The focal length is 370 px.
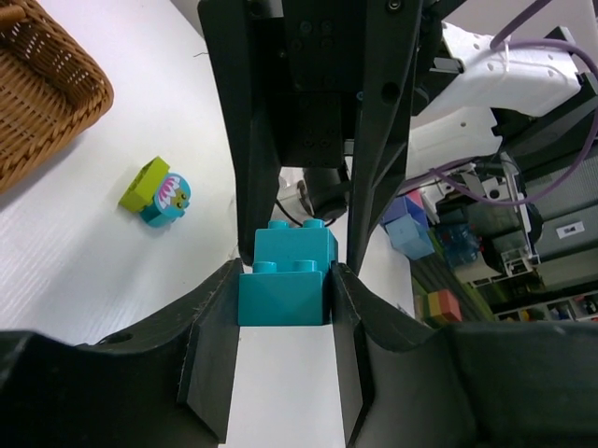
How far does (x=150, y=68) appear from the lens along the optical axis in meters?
0.513

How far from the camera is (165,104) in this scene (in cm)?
51.1

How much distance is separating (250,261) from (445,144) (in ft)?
1.260

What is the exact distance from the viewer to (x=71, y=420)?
4.3 cm

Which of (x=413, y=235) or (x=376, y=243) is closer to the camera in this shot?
(x=376, y=243)

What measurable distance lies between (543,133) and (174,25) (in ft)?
1.865

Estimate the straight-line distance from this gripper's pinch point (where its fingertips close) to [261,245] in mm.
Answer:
16

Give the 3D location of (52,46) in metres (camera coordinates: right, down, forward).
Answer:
(-0.236, -0.168, 0.342)

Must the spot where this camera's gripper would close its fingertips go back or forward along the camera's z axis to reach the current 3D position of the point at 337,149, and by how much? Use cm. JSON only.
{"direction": "forward", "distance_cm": 5.9}

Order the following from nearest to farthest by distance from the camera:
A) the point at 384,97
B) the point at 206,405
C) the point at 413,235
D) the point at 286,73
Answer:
the point at 206,405, the point at 384,97, the point at 286,73, the point at 413,235

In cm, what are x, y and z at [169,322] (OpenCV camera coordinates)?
(-3.1, 2.3, 8.5)

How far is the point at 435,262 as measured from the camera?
13.642 ft

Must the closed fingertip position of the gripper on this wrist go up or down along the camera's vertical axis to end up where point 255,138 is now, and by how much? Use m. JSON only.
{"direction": "up", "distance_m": 0.059}

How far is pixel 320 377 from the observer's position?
55.5 centimetres

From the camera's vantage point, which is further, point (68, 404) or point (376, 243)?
point (376, 243)

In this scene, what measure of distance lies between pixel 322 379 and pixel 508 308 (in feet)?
18.088

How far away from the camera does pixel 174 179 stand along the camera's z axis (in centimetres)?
42.9

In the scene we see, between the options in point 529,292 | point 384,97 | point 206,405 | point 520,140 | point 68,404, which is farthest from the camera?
point 529,292

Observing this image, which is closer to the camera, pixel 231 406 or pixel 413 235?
pixel 231 406

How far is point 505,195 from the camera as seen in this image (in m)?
0.891

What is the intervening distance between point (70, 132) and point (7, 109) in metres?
0.075

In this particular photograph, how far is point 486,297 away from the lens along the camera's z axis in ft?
17.425

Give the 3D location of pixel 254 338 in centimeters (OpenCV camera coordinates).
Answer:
(-6.2, 14.8, 47.4)

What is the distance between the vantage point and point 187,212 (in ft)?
1.539

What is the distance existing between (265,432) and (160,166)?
33.7 cm

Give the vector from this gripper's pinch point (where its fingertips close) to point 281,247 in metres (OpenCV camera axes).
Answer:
(-0.002, -0.009, 0.004)

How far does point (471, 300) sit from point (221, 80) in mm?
5274
